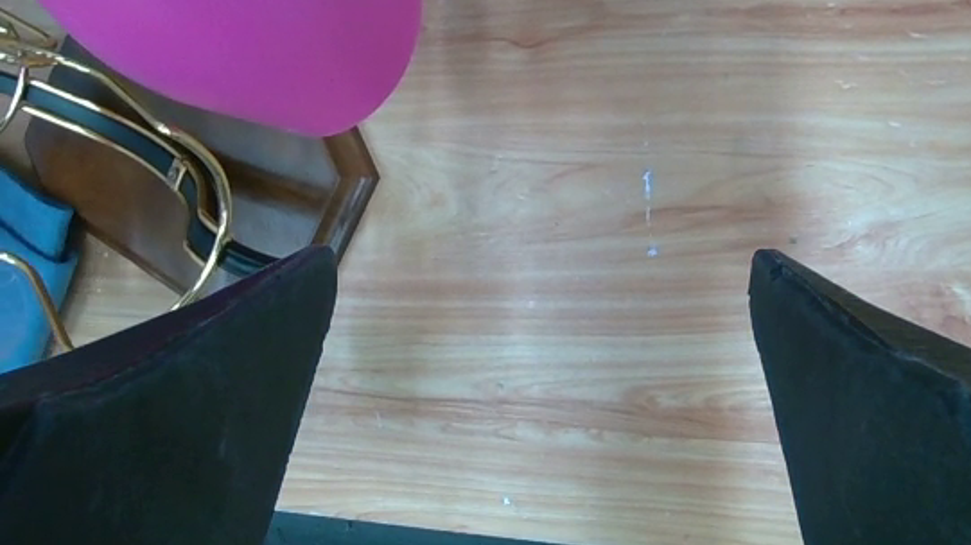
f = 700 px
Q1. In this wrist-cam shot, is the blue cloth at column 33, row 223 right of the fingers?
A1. no

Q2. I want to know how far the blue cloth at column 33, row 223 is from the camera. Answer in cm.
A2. 38.6cm

